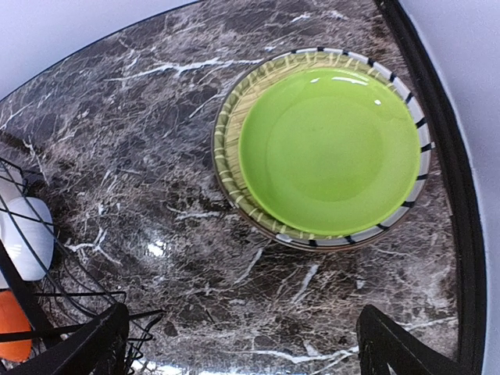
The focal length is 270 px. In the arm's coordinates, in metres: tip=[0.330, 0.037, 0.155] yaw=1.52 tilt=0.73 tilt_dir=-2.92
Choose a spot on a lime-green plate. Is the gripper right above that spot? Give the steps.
Lime-green plate: at (329, 153)
Spot straight below the gripper: (282, 284)
Error right in the image ≈ 0.046 m
Error up in the image ≈ 0.107 m
Image right, in the arm's axes = (cos(yaw), sin(yaw)) = (cos(1.52), sin(1.52)) = (0.051, 0.999)
Image up, in the arm's axes = (-sin(yaw), cos(yaw)) = (-0.999, 0.051)
Move = error right × image right + error up × image up = 0.046 × (0.051, 0.999) + 0.107 × (-0.999, 0.051) = (-0.105, 0.051) m
Target = tip + move = (0.330, 0.037) + (-0.105, 0.051) = (0.225, 0.088) m
Length of the move = √((-0.105)² + 0.051²) = 0.117 m
Lined up (within 0.02 m)? 0.117 ≥ 0.02, so no
